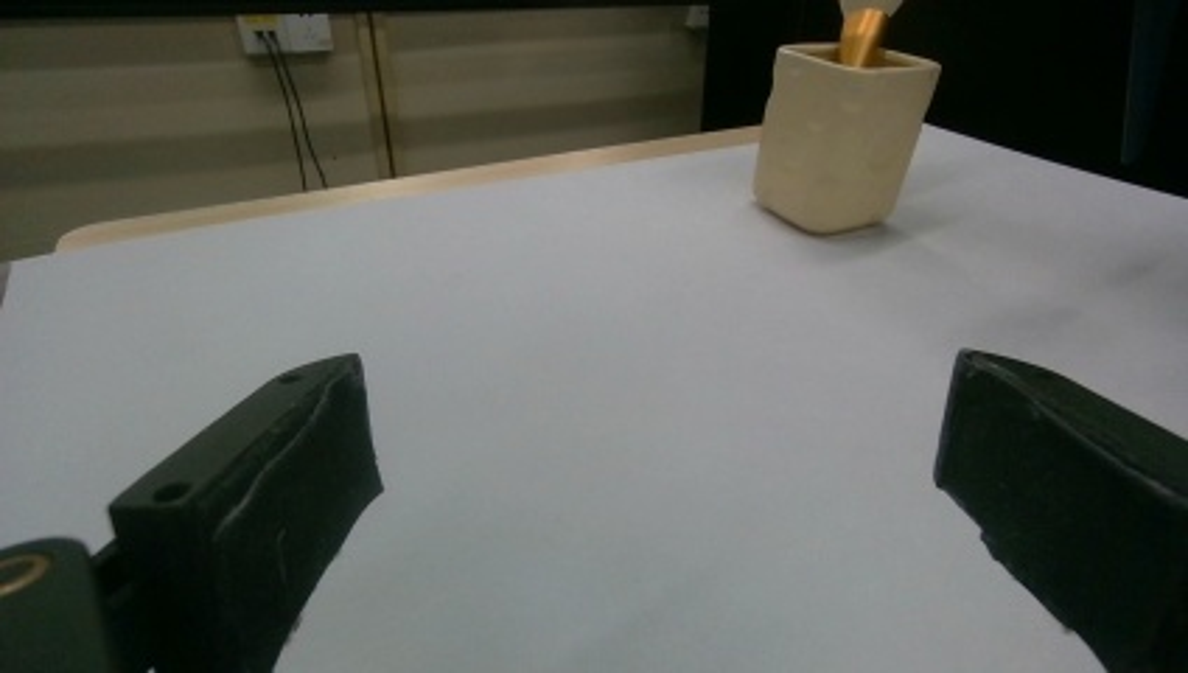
Q: Across, is the cream square ceramic cup located at 844,119 bigger than 0.2 meters?
A: no
Q: Say the depth of the small brush located at 855,46.
A: 0.378 meters
Q: What's the depth of the cream square ceramic cup located at 844,119 in this frame?
A: 0.368 meters
